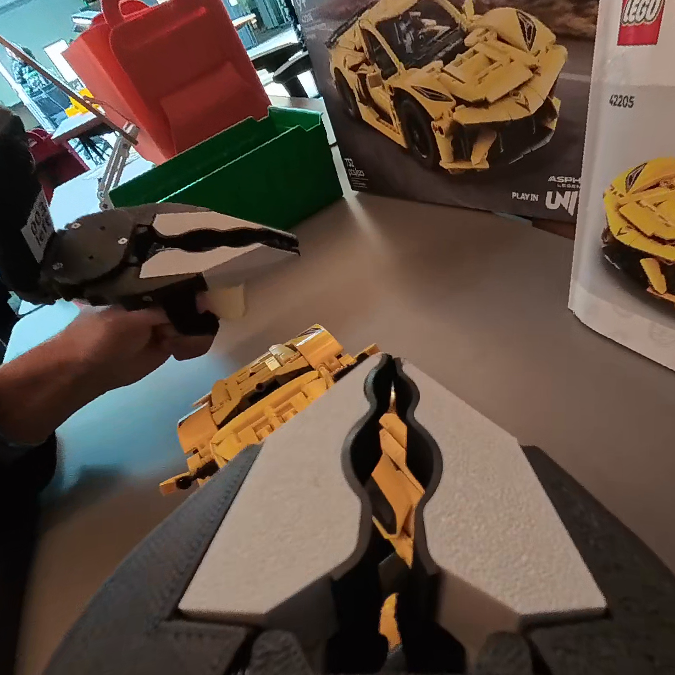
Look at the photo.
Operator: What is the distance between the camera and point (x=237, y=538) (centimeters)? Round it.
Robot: 7
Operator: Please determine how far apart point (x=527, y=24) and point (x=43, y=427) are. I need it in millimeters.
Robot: 489
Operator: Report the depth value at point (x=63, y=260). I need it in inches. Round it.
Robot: 13
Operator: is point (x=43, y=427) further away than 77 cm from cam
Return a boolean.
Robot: false
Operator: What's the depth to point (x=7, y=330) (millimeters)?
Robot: 1021
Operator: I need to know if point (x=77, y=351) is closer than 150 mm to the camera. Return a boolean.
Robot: false
